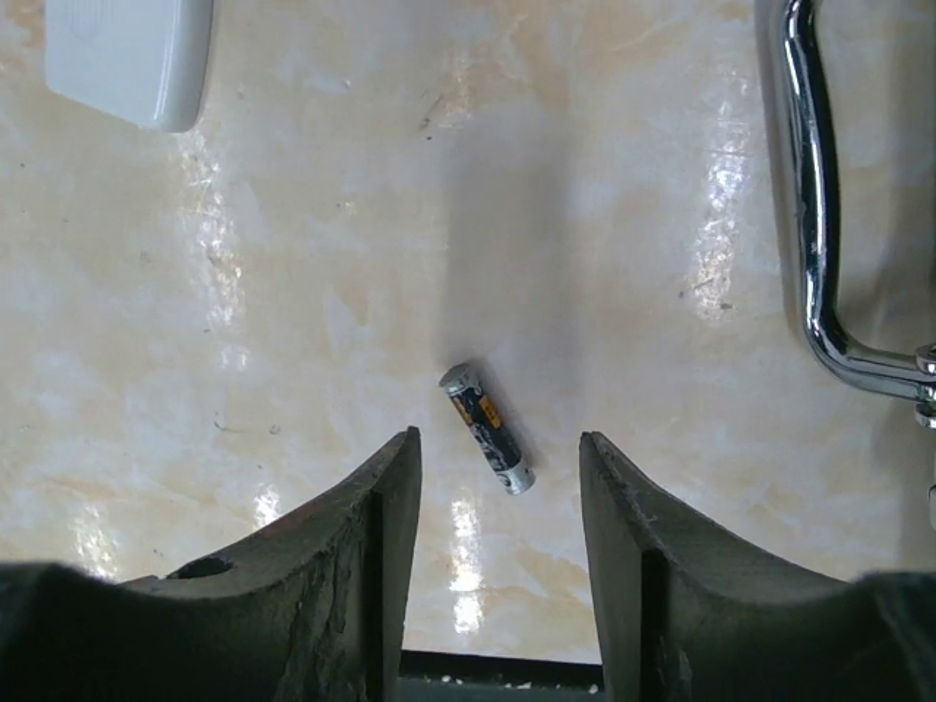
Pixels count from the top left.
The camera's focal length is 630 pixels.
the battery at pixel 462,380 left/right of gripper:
left
